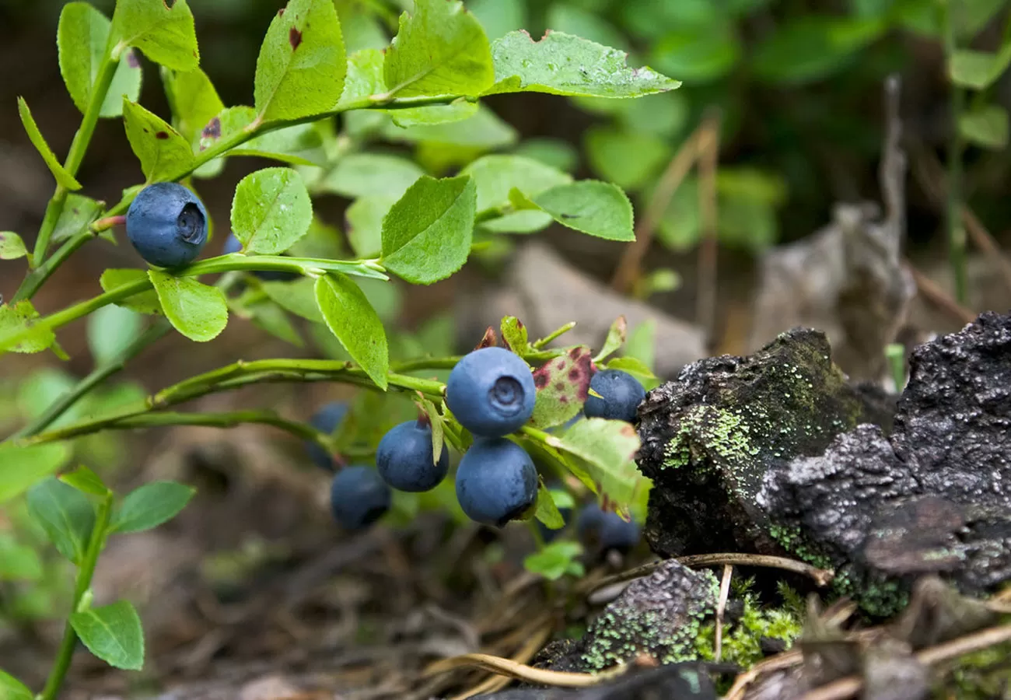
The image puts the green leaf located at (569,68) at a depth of twelve centimetres.
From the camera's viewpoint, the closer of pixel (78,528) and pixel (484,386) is pixel (484,386).
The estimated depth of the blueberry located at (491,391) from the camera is eleven centimetres.
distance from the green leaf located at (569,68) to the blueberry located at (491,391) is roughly three centimetres
